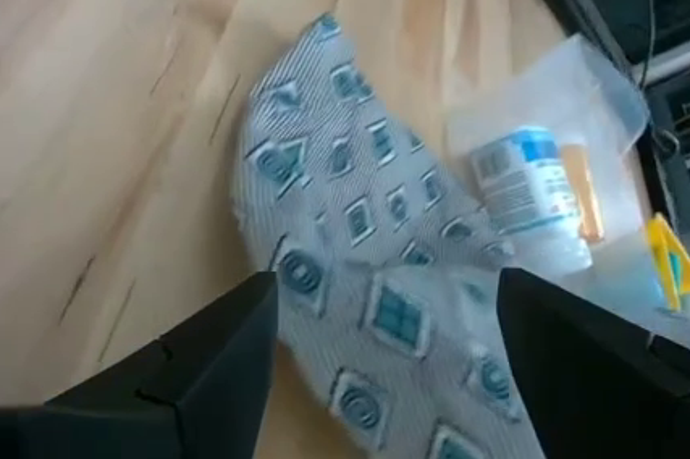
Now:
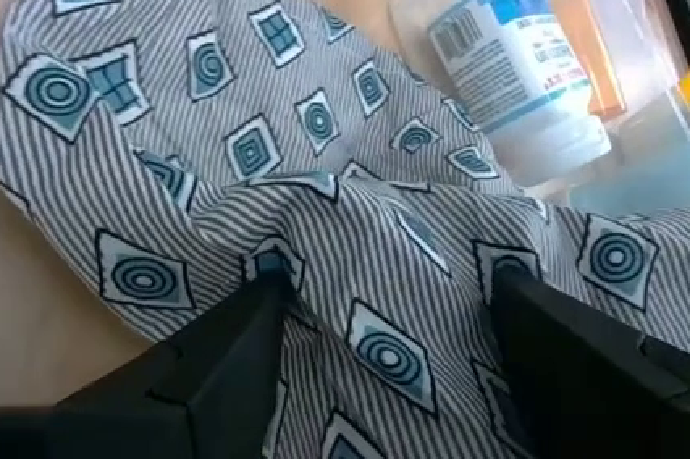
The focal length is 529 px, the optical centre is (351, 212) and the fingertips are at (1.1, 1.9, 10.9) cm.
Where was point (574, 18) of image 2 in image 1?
[574, 164]
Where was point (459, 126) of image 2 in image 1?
[489, 229]
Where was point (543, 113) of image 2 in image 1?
[547, 229]
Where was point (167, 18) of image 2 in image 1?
[326, 123]
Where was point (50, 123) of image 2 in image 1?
[268, 182]
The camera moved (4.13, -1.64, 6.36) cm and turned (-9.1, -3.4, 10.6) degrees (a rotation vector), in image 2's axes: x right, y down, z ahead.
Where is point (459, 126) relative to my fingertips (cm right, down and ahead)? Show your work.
Same point in image 1: (489, 229)
Lens distortion: small
Without the rotation = (489, 229) rotated by (9.1, 3.4, -10.6) degrees = (518, 115)
Disparity in x = 518 − 459 = 59 px
Pixels from centre = 518 − 351 = 167 px
Depth = (focal length × move right − pixels from centre × move ahead) ÷ disparity = (529 × 4.13 − 167 × 6.36) ÷ 59 = (2184.77 − 1062.12) ÷ 59 = 1122.65 ÷ 59 = 19.0 cm
Right of the camera = (x − centre x) × depth ÷ focal length = (459 − 351) × 19.0 ÷ 529 = 3.9 cm
Down from the camera = (y − centre y) × depth ÷ focal length = (126 − 212) × 19.0 ÷ 529 = -3.1 cm
Offset = (right, down, depth) − fingertips = (3.9, -3.1, 19.0) − (1.1, 1.9, 10.9) = (2.8, -5.0, 8.1) cm
If I closed now, would that point be between the fingertips? no
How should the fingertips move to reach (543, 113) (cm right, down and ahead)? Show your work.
Same point in image 1: (547, 229)
Lens distortion: small
Without the rotation = (547, 229) rotated by (9.1, 3.4, -10.6) degrees = (578, 104)
Disparity in x = 578 − 543 = 35 px
Pixels from centre = 578 − 351 = 227 px
Depth = (focal length × move right − pixels from centre × move ahead) ÷ disparity = (529 × 4.13 − 227 × 6.36) ÷ 35 = (2184.77 − 1443.72) ÷ 35 = 741.05 ÷ 35 = 21.2 cm
Right of the camera = (x − centre x) × depth ÷ focal length = (543 − 351) × 21.2 ÷ 529 = 7.7 cm
Down from the camera = (y − centre y) × depth ÷ focal length = (113 − 212) × 21.2 ÷ 529 = -4.0 cm
Offset = (right, down, depth) − fingertips = (7.7, -4.0, 21.2) − (1.1, 1.9, 10.9) = (6.6, -5.9, 10.3) cm
If I closed now, would that point be between the fingertips? no
